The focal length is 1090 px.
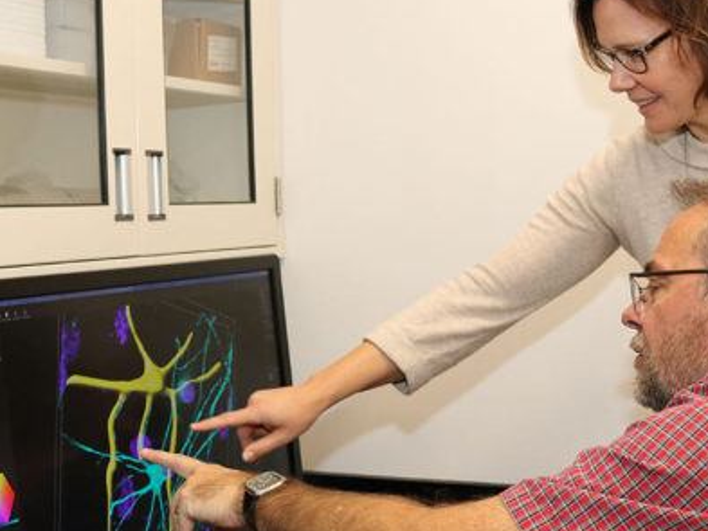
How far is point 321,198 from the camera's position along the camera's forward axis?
7.34 ft

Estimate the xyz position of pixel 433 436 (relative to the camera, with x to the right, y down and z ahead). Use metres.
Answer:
(0.16, 0.34, 2.16)

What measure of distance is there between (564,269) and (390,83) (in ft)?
2.02

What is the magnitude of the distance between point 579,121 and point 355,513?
3.65 ft

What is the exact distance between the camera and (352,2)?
7.18 ft

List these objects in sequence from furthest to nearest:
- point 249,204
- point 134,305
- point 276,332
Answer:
point 249,204 → point 276,332 → point 134,305

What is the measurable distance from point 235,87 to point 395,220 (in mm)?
408

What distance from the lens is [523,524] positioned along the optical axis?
103 centimetres

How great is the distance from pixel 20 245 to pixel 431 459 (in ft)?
3.16

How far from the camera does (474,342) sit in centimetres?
176

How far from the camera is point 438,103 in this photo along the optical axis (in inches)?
83.8

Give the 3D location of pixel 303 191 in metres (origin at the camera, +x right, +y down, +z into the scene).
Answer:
(-0.10, -0.15, 2.25)

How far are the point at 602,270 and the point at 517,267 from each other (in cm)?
35

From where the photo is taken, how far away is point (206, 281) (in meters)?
1.64

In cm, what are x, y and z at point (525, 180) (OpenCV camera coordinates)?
(32, -16, 207)

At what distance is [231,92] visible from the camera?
7.00ft

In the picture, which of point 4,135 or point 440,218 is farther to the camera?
point 440,218

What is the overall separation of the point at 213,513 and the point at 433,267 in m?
1.00

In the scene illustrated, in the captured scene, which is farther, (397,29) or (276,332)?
(397,29)

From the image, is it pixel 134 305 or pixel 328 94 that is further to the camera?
pixel 328 94

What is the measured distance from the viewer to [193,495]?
49.8 inches

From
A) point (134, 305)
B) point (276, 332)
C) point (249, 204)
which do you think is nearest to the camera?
point (134, 305)

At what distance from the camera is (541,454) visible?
207 cm
